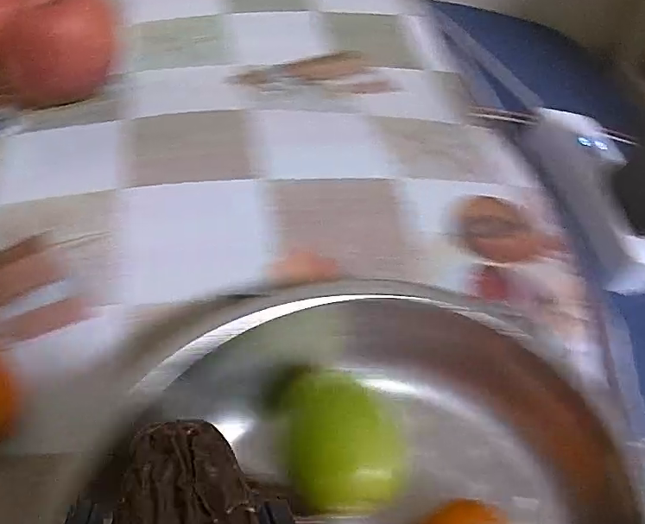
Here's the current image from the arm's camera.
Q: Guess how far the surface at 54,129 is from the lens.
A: Looks like 10.3 inches.
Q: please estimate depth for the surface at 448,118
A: Around 12.7 inches.
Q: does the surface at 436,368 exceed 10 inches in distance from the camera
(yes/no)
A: No.
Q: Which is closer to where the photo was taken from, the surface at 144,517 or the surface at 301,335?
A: The surface at 144,517 is nearer.
